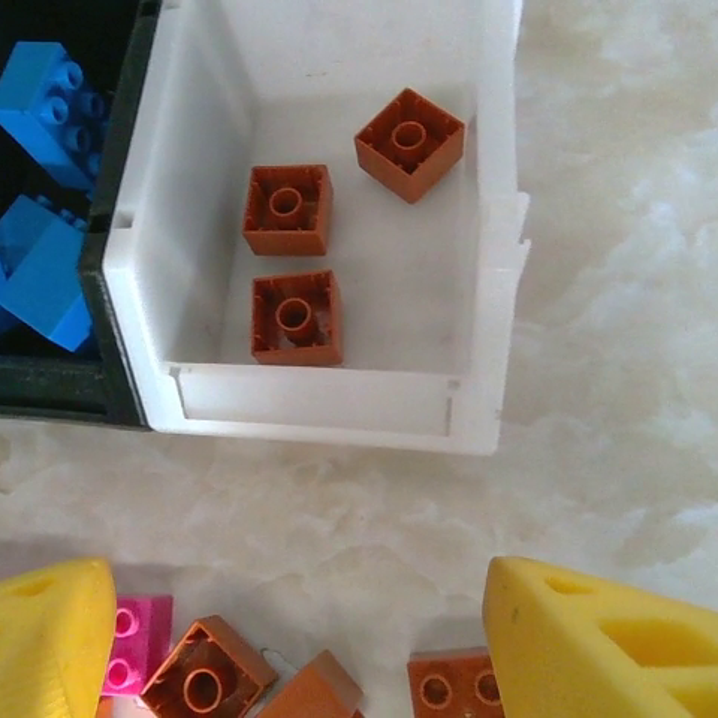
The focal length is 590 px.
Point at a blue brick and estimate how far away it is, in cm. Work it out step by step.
Location: (45, 103)
Edges: (24, 147), (87, 84)
Size in the image = √((87 - 24)² + (147 - 84)²) = 89 px
Actual size ≈ 3.4 cm
Depth = focal length × actual size / size in the image = 590 × 3.4 / 89 = 22.5 cm
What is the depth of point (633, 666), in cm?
6.0
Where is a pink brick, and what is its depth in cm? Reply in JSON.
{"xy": [144, 617], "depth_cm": 20.5}
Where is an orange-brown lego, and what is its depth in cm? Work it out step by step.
Location: (413, 141)
Edges: (377, 178), (444, 110)
Size in the image = √((444 - 377)² + (178 - 110)²) = 95 px
Actual size ≈ 3.6 cm
Depth = focal length × actual size / size in the image = 590 × 3.6 / 95 = 22.4 cm
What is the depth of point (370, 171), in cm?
24.9
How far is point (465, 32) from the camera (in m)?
0.232
